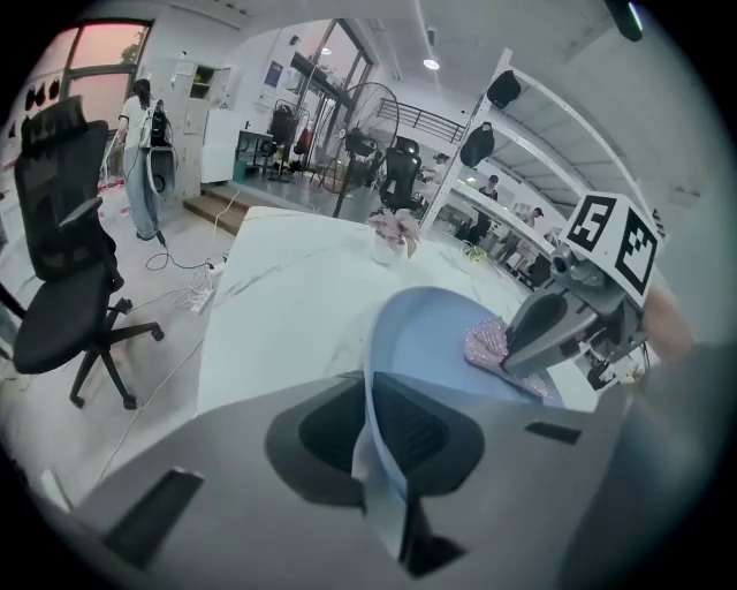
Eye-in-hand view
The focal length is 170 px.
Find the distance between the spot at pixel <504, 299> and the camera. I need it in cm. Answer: I'd say 41 centimetres.
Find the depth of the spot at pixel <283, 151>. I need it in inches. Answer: It's roughly 106 inches from the lens.
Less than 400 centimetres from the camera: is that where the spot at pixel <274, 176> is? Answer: yep
